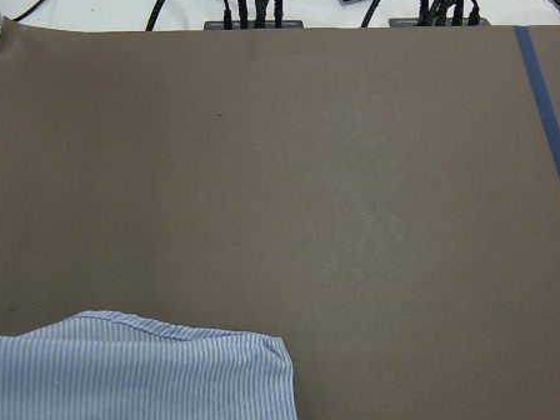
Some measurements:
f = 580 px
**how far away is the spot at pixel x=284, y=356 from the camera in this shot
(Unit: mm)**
Roughly 293 mm

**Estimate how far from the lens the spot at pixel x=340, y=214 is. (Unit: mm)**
Roughly 345 mm

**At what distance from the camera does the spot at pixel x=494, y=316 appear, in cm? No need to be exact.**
Roughly 31 cm

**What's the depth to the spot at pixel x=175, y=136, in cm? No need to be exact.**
Roughly 37 cm

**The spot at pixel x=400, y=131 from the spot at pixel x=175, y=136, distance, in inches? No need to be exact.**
Roughly 6 in

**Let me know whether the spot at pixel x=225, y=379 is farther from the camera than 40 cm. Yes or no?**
No

